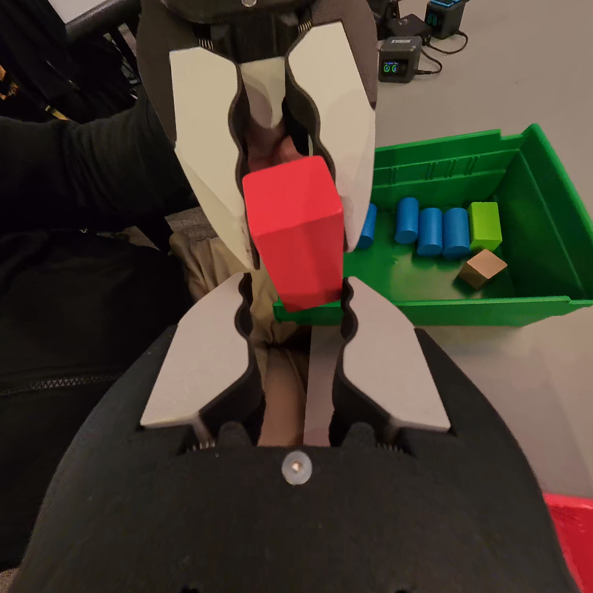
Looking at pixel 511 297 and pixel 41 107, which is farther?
pixel 41 107

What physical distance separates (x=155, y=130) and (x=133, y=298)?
18.2cm

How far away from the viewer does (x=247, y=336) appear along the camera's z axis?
104 mm

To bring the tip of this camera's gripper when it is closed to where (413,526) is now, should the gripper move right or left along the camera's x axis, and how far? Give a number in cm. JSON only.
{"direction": "right", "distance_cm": 2.0}

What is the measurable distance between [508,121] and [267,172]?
55.3 centimetres

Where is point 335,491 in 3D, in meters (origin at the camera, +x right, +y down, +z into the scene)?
(0.007, 0.036, 0.046)

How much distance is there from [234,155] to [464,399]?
0.364ft

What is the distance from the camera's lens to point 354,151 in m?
0.097

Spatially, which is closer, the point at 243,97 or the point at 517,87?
the point at 243,97

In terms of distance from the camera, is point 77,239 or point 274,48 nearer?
point 274,48

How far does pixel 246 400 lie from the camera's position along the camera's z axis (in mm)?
71

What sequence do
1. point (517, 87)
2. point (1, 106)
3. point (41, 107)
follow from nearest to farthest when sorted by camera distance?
point (517, 87) → point (1, 106) → point (41, 107)

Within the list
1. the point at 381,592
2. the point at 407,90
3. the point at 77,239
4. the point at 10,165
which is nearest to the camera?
the point at 381,592

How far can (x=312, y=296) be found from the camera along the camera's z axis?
11.7 cm

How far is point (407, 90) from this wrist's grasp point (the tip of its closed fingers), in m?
0.613

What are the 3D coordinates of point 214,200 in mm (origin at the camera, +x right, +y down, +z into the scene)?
(-31, -37, 95)

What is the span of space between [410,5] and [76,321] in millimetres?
1058

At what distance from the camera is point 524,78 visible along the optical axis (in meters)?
0.453

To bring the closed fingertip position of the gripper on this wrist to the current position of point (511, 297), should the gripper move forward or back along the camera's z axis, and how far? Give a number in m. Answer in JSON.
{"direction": "forward", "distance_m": 0.154}

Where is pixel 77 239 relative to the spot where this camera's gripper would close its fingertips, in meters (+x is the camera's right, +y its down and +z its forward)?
(-0.266, -0.059, 0.159)

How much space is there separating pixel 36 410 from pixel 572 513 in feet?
1.449

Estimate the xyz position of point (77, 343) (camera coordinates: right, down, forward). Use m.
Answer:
(-0.205, 0.044, 0.233)

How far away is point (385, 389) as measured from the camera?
6.9cm

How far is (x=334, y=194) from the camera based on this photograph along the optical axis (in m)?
0.082

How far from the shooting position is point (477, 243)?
0.310 metres

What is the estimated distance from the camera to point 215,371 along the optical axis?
0.240ft

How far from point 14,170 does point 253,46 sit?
0.305m
